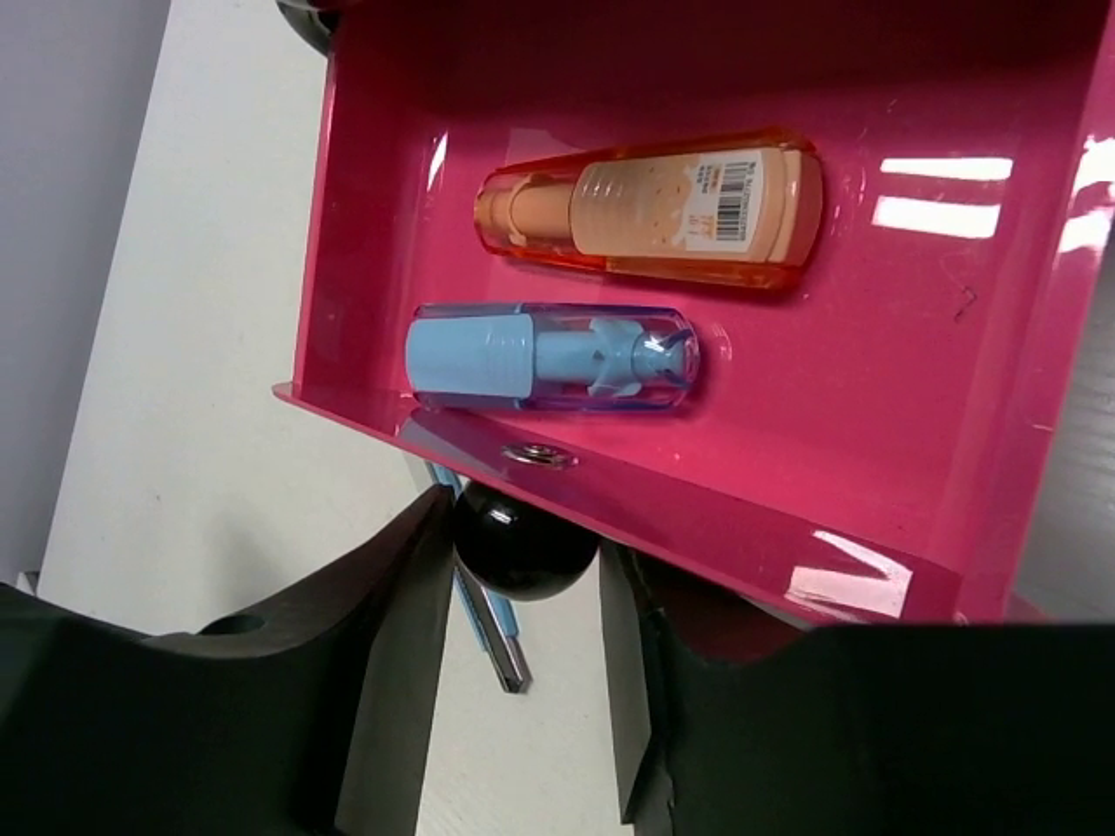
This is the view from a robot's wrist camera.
> I'm curious how wide the blue capped marker located at 549,357 is.
approximately 0.021 meters
> From the camera, how far is the drawer?
approximately 0.109 meters
> How wide must the gripper open to fit around the orange capped marker located at 654,209?
approximately 0.026 meters
> How far do you reckon the blue capped marker located at 549,357 is from the orange capped marker located at 654,209?
approximately 0.035 meters
